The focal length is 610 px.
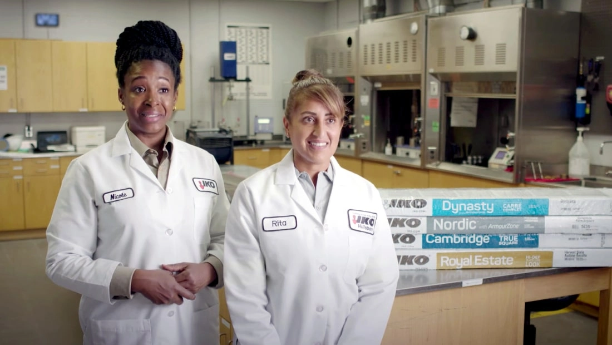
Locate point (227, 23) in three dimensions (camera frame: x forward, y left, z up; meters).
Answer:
(8.21, 1.05, 2.01)

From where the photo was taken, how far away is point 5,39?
21.9 ft

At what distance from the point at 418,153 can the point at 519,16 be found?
1795 millimetres

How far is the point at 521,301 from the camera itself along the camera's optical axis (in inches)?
92.7

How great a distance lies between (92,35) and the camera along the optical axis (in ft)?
24.5

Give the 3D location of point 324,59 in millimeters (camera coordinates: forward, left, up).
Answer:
(7363, -218, 1361)

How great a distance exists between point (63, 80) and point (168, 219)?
231 inches

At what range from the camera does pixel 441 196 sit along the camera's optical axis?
2.30 m

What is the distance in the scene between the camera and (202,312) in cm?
179

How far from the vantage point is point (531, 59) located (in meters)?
4.79

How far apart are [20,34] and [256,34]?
2.95 metres

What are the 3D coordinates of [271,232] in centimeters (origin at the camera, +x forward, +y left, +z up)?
(173, 10, -17)

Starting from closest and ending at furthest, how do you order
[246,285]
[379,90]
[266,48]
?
[246,285]
[379,90]
[266,48]

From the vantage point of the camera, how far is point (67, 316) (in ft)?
14.3

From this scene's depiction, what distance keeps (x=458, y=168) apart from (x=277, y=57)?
3.87 m

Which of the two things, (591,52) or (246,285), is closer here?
(246,285)

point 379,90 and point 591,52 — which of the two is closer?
point 591,52

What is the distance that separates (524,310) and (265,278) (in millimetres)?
1409

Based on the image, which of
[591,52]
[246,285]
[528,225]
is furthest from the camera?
[591,52]

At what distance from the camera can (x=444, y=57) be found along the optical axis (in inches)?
217

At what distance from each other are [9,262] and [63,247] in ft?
15.7

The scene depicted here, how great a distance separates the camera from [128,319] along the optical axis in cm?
169

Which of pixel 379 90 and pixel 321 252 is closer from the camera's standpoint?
pixel 321 252
